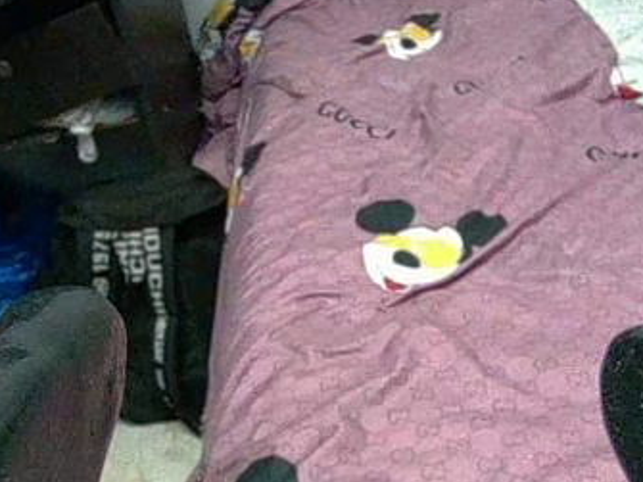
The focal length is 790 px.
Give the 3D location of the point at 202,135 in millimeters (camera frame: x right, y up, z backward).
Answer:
(-198, 174, -1310)

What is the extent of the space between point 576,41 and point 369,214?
0.423 m

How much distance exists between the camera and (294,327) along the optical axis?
0.628 metres

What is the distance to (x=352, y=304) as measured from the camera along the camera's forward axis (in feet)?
2.104

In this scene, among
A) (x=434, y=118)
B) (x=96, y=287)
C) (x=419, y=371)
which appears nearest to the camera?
(x=419, y=371)

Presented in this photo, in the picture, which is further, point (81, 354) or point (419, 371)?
point (419, 371)

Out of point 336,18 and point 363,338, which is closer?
point 363,338

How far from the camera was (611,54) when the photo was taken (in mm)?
948

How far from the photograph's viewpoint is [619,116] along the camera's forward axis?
822 millimetres

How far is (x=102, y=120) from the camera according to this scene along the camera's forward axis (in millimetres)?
1058

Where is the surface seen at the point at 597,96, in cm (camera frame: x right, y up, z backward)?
(30.1, 15.6, -85.6)

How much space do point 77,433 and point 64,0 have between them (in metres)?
0.980

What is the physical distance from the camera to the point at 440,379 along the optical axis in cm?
54.3

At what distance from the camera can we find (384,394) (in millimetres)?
539

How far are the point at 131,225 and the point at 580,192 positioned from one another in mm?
595

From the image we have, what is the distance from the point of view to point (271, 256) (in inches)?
28.43

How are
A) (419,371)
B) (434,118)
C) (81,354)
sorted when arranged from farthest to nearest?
(434,118)
(419,371)
(81,354)

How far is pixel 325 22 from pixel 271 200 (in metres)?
0.460

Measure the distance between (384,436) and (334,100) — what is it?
52.4 cm

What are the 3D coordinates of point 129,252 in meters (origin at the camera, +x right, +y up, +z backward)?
(-0.260, -0.016, -1.053)

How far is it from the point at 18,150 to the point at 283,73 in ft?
1.226

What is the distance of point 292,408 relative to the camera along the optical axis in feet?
1.799

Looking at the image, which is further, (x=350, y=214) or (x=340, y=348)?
(x=350, y=214)
